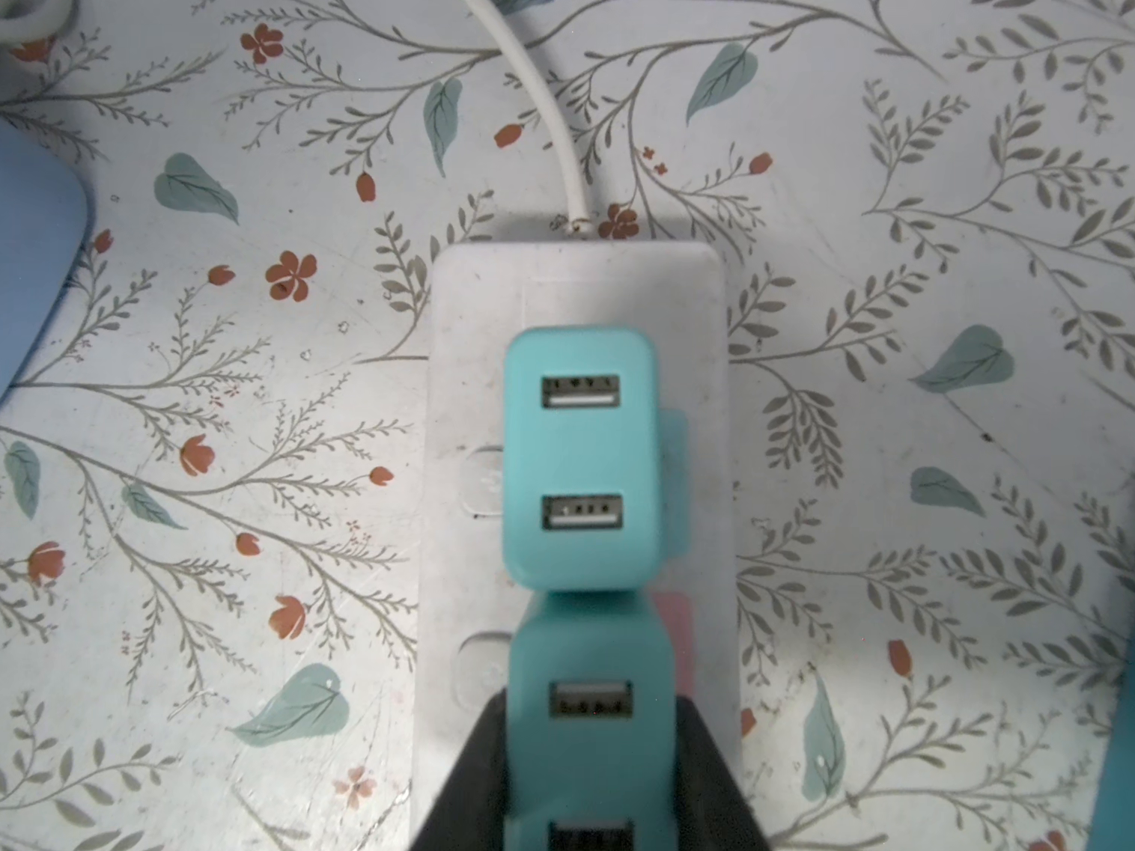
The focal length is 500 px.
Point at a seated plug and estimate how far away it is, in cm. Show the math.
Location: (577, 459)
Opposite edges: (584, 327), (584, 591)
Apparent span = 591 - 327 = 264 px
Real span: about 4.0 cm
Depth = focal length * real span / apparent span = 500 * 4.0 / 264 = 7.6 cm
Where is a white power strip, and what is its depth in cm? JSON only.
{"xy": [461, 373], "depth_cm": 12.9}
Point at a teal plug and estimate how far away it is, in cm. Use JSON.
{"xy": [591, 777], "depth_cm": 7.4}
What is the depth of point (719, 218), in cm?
16.5
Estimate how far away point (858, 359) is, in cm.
15.9
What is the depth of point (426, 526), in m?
0.126
